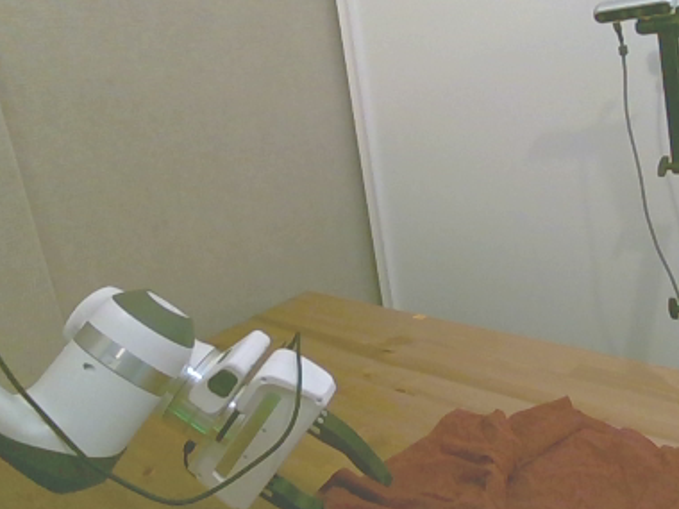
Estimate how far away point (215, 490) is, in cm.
74.0
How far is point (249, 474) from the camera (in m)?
0.720
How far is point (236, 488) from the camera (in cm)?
73.2
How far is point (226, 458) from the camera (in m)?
0.723
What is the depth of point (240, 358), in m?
0.662
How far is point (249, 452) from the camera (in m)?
0.710
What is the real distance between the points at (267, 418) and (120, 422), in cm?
14.6
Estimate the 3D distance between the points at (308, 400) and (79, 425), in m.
0.199
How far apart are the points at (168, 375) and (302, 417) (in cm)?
13.6
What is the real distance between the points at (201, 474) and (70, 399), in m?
0.212
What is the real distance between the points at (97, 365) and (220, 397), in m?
0.128
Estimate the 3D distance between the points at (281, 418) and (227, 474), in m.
0.106
